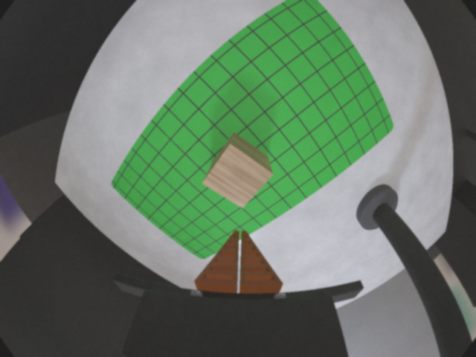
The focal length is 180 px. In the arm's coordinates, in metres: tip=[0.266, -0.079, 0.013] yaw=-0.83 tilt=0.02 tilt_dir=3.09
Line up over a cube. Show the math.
Cube: at (239, 171)
Spot straight below the gripper: (243, 177)
Offset right in the image ≈ -0.005 m
Offset up in the image ≈ 0.007 m
Image right, in the arm's axes = (cos(yaw), sin(yaw)) = (cos(-0.83), sin(-0.83)) = (0.675, -0.738)
Image up, in the arm's axes = (-sin(yaw), cos(yaw)) = (0.738, 0.675)
Move = offset right × image right + offset up × image up = -0.005 × (0.675, -0.738) + 0.007 × (0.738, 0.675) = (0.002, 0.008) m
Target = tip + move = (0.266, -0.079) + (0.002, 0.008) = (0.268, -0.071) m
Distance to move = √(0.002² + 0.008²) = 0.008 m
Lined up already (within 0.02 m)? 0.008 < 0.02, so yes
